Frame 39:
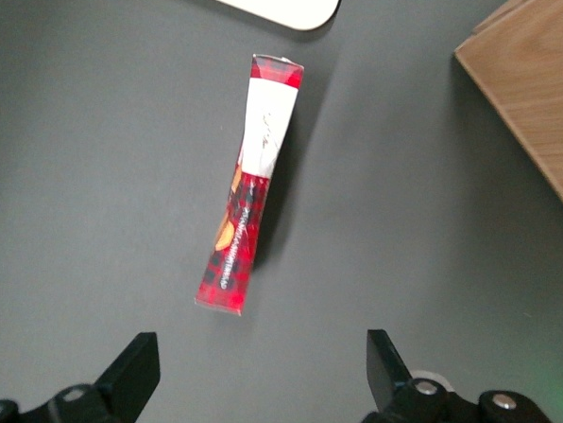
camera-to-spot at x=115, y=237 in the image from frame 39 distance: 40.5 cm
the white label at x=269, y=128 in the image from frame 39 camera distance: 28.2 cm
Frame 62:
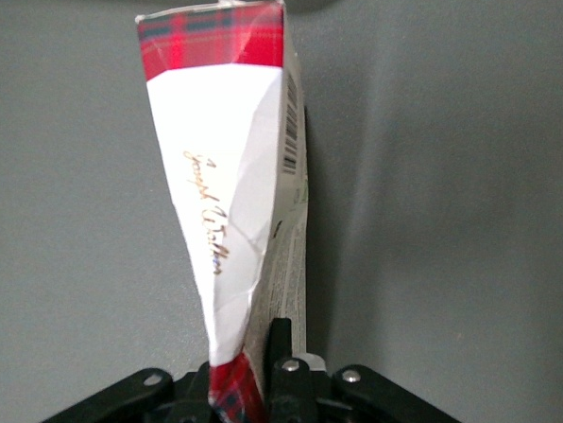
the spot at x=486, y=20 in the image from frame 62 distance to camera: 18.3 cm
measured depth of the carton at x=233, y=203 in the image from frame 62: 9.1 cm
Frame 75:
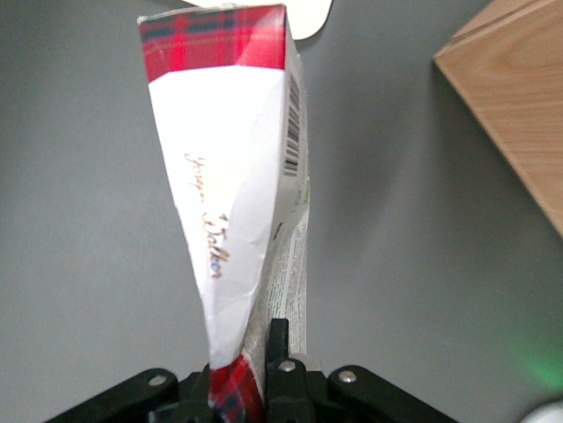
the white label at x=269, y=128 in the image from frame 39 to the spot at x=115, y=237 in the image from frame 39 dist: 23.2 cm
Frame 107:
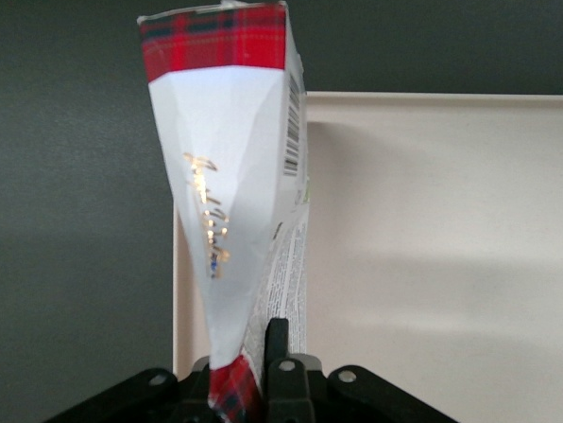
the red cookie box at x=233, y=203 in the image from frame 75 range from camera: 9.1 cm
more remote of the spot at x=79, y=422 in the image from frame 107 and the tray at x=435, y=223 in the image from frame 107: The tray at x=435, y=223 in the image from frame 107
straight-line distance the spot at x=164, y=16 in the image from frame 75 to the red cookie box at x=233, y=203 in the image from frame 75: 4.8 cm
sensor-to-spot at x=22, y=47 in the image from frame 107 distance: 24.5 cm
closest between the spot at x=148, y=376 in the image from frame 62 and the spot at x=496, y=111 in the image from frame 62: The spot at x=148, y=376 in the image from frame 62
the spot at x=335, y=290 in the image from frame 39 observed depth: 41.6 cm
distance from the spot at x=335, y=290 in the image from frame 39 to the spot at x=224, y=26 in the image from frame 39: 30.5 cm
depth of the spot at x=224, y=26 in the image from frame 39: 37.3 cm
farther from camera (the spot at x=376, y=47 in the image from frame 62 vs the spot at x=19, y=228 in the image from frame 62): The spot at x=19, y=228 in the image from frame 62
